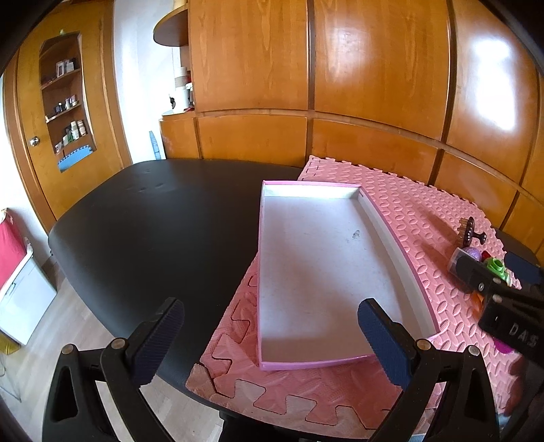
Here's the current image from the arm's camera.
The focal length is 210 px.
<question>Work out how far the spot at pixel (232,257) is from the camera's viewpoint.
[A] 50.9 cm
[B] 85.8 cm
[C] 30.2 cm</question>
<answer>[C] 30.2 cm</answer>
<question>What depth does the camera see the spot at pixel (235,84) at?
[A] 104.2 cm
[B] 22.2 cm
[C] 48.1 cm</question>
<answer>[C] 48.1 cm</answer>
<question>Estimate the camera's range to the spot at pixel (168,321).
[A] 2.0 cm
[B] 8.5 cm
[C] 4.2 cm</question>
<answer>[B] 8.5 cm</answer>
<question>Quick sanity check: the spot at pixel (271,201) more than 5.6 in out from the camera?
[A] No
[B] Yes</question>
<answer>[B] Yes</answer>
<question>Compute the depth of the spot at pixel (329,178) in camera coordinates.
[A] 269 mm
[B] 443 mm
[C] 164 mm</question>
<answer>[B] 443 mm</answer>
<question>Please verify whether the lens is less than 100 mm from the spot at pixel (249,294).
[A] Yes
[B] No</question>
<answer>[B] No</answer>
